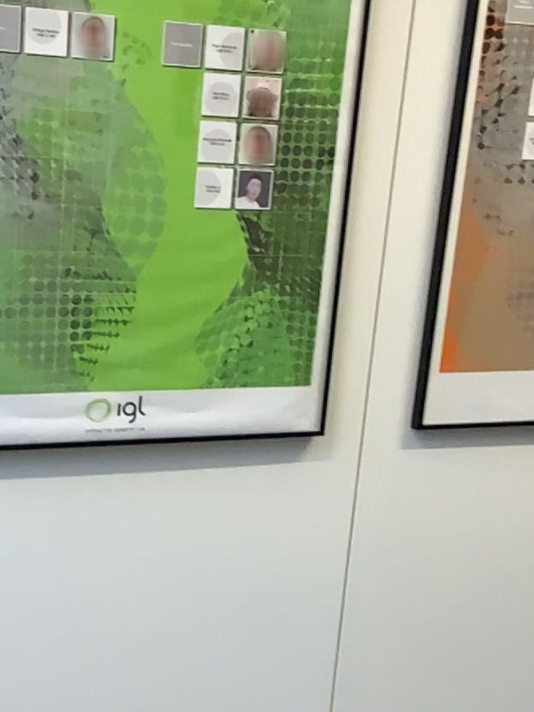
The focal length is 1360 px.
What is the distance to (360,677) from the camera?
304 cm

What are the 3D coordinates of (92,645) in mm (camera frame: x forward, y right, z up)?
(2724, -353, -588)

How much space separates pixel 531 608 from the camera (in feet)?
10.5

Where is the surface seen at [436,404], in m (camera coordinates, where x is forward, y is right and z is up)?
(2.93, 0.37, -0.10)

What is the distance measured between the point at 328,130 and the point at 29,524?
956mm

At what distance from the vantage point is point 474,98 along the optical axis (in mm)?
2779

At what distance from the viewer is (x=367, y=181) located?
8.90 feet

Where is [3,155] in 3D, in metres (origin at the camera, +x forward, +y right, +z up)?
(2.38, -0.46, 0.35)

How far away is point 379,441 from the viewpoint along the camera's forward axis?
2.90m

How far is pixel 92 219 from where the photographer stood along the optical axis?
8.12ft

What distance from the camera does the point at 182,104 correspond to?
2.50 m

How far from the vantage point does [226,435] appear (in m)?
2.72

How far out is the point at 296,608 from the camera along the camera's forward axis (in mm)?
2913
